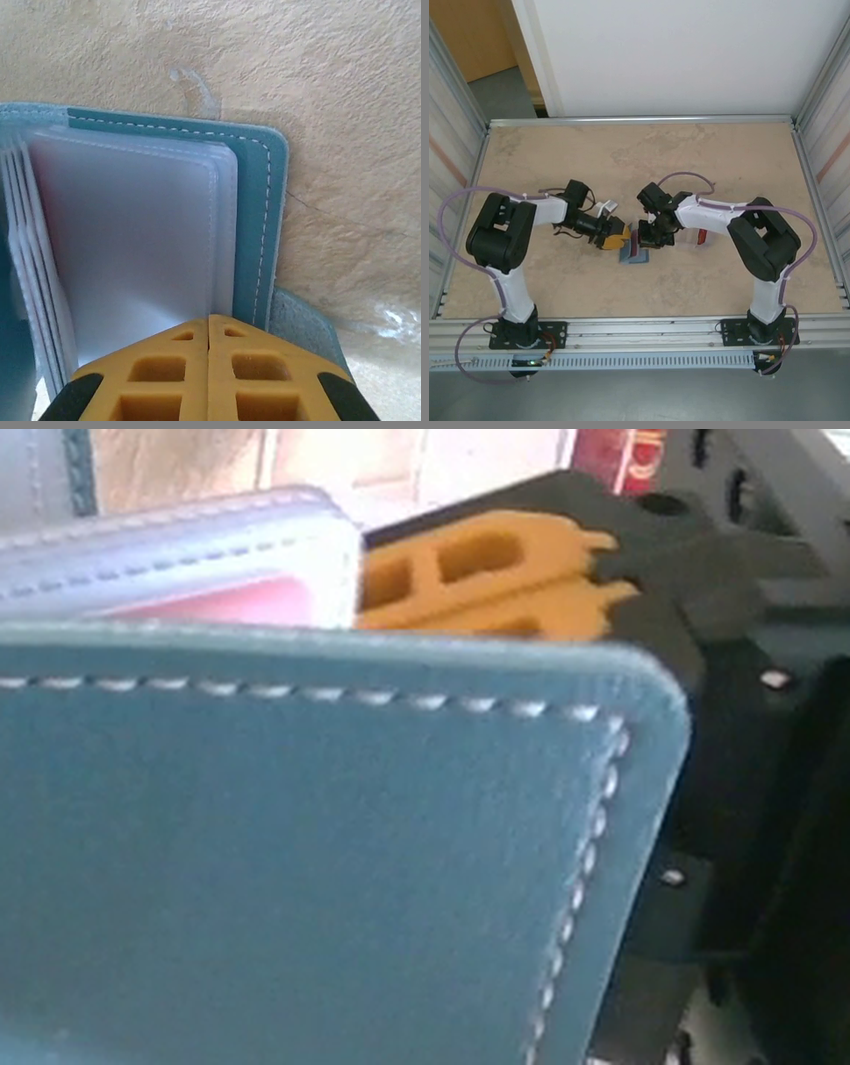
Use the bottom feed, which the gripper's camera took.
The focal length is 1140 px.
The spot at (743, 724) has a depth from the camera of 11.6 cm.
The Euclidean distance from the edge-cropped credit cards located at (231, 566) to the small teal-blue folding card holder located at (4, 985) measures 3.5 cm.
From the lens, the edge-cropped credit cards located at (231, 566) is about 8.7 cm away.
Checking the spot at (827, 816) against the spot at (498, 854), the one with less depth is the spot at (498, 854).
